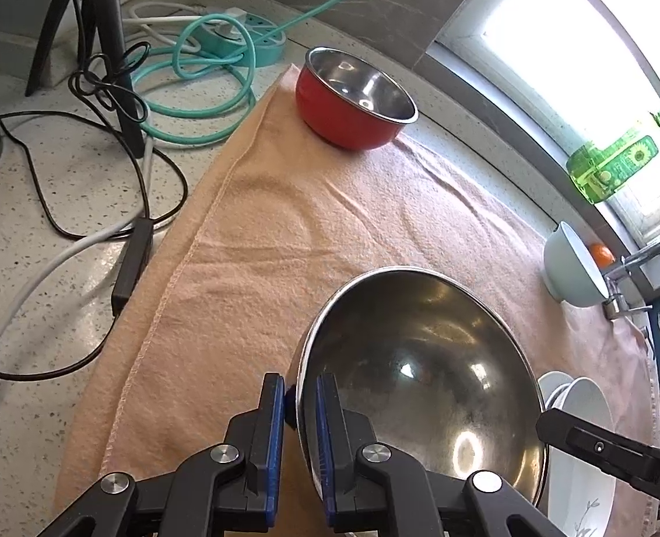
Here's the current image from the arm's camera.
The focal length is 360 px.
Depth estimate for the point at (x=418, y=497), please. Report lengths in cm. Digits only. 6.2
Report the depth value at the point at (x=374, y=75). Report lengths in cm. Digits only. 32.2
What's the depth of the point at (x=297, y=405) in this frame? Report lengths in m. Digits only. 0.115
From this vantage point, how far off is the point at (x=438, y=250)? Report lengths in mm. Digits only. 303
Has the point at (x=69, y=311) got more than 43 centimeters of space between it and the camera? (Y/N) N.
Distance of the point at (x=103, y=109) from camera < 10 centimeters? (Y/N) N.
